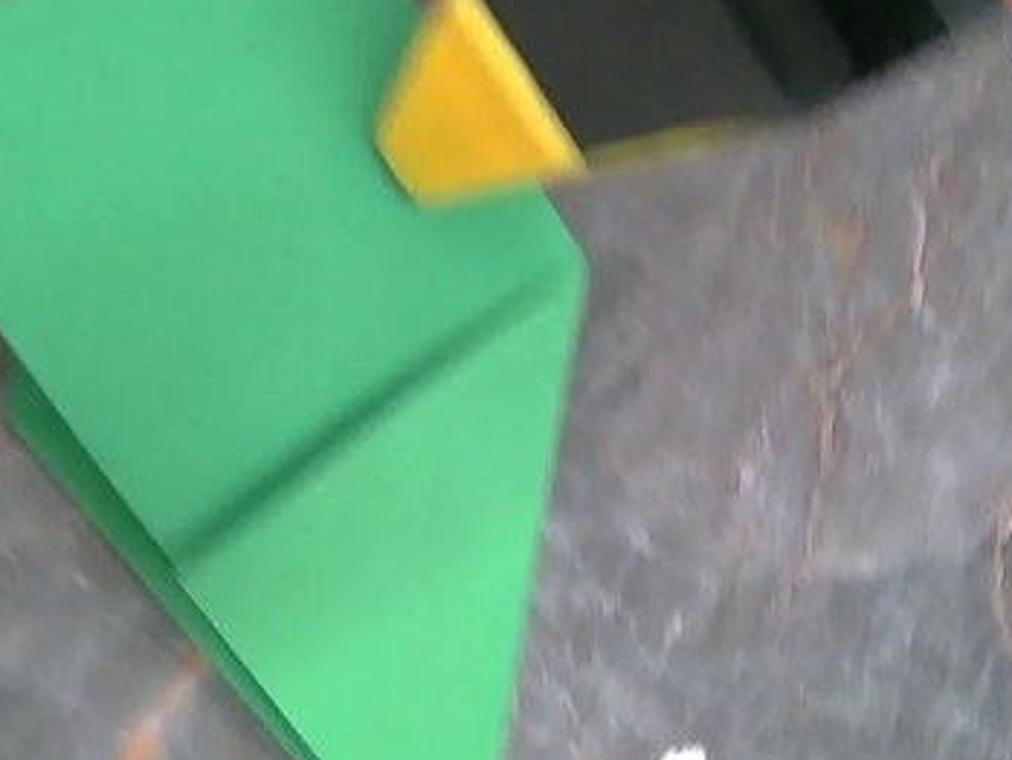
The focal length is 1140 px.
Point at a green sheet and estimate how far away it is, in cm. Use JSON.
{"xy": [288, 384], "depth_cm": 20.7}
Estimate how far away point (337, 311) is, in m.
0.210
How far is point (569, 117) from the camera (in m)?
0.179
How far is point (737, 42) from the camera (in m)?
0.170
